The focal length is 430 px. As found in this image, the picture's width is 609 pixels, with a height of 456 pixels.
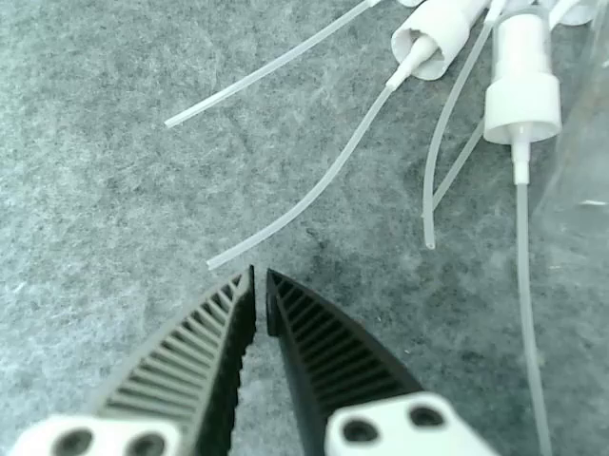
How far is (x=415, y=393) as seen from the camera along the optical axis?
0.08 meters

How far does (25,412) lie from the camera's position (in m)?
0.16

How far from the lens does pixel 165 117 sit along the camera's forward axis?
7.00 inches

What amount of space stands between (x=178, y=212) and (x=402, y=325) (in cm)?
9.5

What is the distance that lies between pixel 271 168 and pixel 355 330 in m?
0.08

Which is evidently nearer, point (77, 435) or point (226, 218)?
point (77, 435)

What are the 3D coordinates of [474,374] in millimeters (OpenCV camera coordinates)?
(59, 49, 147)

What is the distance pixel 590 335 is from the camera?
14.6 centimetres

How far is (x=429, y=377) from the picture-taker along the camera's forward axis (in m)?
0.15

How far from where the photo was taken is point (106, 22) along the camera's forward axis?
19.1 centimetres

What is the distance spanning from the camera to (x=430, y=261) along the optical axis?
15.6 centimetres

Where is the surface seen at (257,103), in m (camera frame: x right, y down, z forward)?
(-0.018, -0.052, 0.175)

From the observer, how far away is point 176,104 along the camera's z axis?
17.8 centimetres

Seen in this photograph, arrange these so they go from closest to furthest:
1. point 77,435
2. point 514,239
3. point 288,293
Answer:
point 77,435, point 288,293, point 514,239

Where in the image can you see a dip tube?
[315, 194]

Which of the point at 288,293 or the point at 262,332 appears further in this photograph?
the point at 262,332

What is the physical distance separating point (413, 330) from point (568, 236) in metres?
0.06

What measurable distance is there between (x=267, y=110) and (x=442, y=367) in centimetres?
11.7
